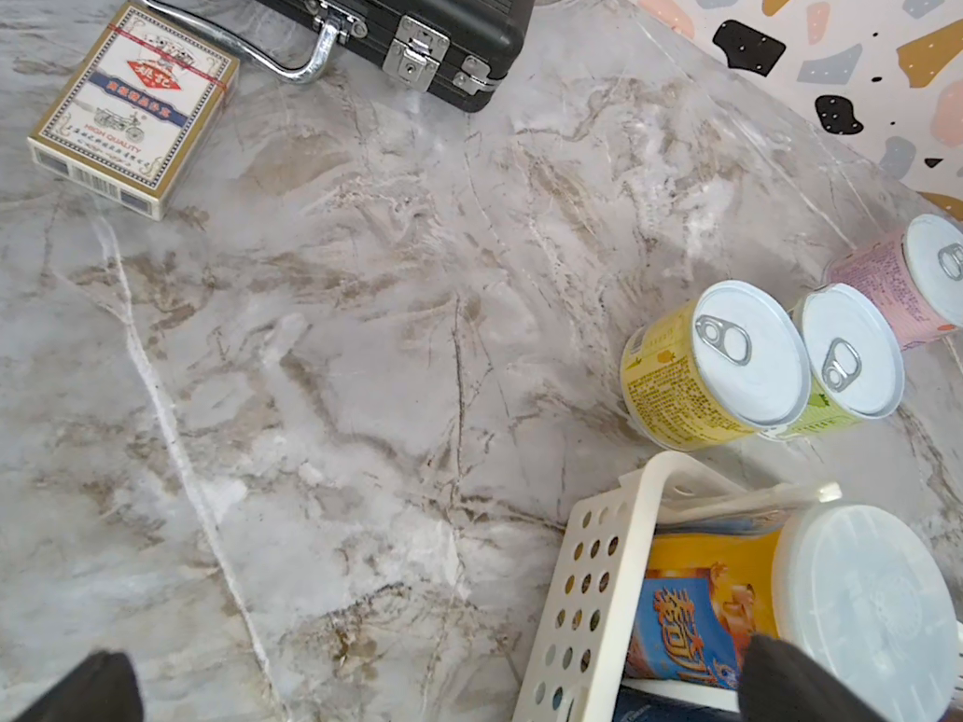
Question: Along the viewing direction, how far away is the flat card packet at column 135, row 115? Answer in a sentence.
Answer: The camera's distance to the flat card packet at column 135, row 115 comes out to 0.291 m.

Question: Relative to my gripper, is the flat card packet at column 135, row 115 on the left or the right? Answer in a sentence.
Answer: Relative to the end effector, the flat card packet at column 135, row 115 falls on the left.

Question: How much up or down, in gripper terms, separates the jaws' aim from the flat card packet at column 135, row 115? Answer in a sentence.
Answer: From the hand camera's perspective, the flat card packet at column 135, row 115 is offset from the gripper centerline by 0.037 m up.

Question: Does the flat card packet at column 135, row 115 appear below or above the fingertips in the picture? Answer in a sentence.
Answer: In the picture, the flat card packet at column 135, row 115 is above the fingertips.

